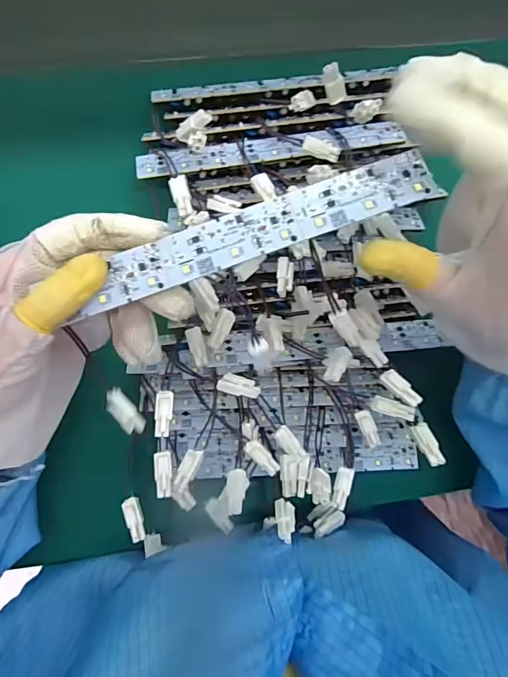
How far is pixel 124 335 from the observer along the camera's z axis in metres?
0.207

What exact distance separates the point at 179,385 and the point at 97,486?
0.119m

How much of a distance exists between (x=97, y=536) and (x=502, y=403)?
30.0 centimetres

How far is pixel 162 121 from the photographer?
0.923 ft

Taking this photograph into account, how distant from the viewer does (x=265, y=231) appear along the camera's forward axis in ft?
0.623

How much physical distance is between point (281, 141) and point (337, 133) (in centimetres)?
4.2

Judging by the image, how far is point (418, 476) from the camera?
0.389 meters

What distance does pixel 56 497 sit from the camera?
0.344 metres

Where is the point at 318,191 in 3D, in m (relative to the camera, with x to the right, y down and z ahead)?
(0.029, -0.069, 0.190)

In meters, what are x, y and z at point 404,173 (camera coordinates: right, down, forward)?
(0.069, -0.077, 0.190)

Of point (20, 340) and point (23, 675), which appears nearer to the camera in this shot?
point (20, 340)

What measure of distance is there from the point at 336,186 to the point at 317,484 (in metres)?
0.174

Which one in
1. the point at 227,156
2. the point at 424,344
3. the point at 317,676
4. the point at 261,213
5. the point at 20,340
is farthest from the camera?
the point at 424,344

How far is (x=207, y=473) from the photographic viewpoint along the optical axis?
0.323 m

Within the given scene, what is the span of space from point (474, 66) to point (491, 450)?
0.782 ft

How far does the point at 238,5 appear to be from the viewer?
0.451 metres

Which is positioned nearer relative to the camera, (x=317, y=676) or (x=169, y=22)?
(x=317, y=676)

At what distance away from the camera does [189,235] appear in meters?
0.190

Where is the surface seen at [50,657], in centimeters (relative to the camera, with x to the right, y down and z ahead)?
(-12.4, 18.9, 27.7)

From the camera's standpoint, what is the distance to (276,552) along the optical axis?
265 millimetres

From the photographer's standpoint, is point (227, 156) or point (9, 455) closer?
point (9, 455)

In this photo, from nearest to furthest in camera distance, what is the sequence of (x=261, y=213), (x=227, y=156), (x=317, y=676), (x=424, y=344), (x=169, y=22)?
(x=261, y=213)
(x=317, y=676)
(x=227, y=156)
(x=424, y=344)
(x=169, y=22)

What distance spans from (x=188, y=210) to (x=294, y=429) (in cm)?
17.5
